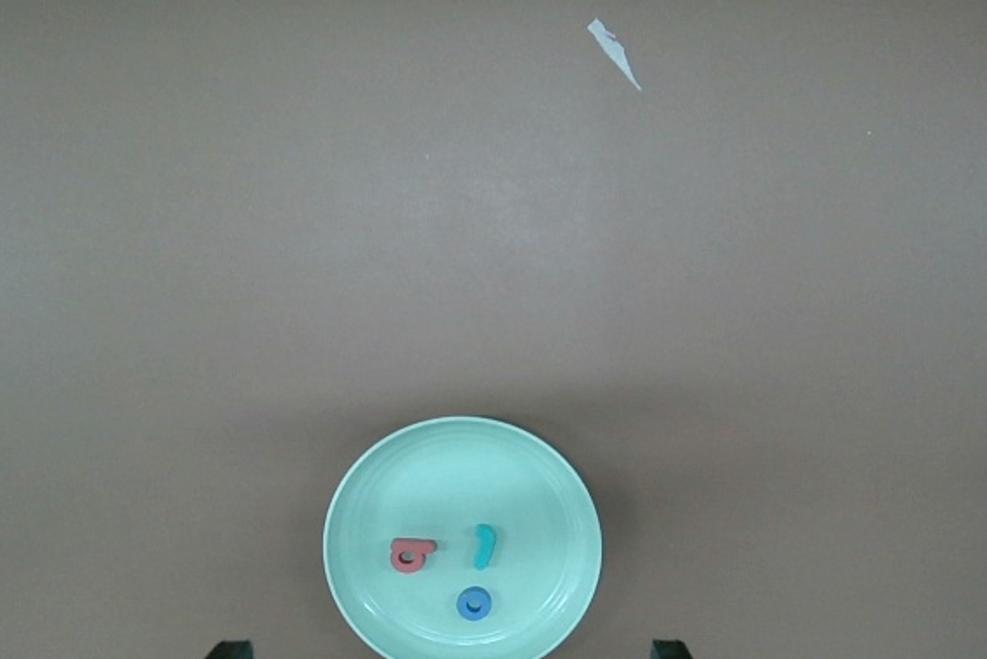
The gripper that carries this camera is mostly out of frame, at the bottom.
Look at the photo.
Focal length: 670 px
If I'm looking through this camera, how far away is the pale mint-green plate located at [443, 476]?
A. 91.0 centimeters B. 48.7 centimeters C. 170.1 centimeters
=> B
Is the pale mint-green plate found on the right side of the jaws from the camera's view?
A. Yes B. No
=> B
